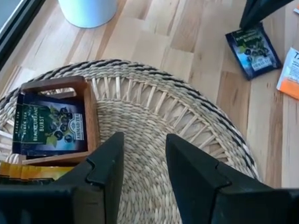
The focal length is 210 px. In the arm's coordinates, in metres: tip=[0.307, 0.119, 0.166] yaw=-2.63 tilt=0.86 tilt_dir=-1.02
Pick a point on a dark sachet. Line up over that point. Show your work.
Dark sachet: pixel (50, 124)
Spot straight below the gripper: (145, 189)
Offset right in the image ≈ -0.101 m
Offset up in the image ≈ 0.060 m
Image right, in the arm's axes = (cos(yaw), sin(yaw)) = (cos(-2.63), sin(-2.63)) = (-0.872, -0.490)
Image up, in the arm's axes = (-sin(yaw), cos(yaw)) = (0.490, -0.872)
Move = offset right × image right + offset up × image up = -0.101 × (-0.872, -0.490) + 0.060 × (0.490, -0.872) = (0.117, -0.003) m
Target = tip + move = (0.307, 0.119) + (0.117, -0.003) = (0.424, 0.116) m
Length of the move = √(0.117² + (-0.003)²) = 0.117 m
Lined up already (within 0.02 m)? 0.117 ≥ 0.02, so no
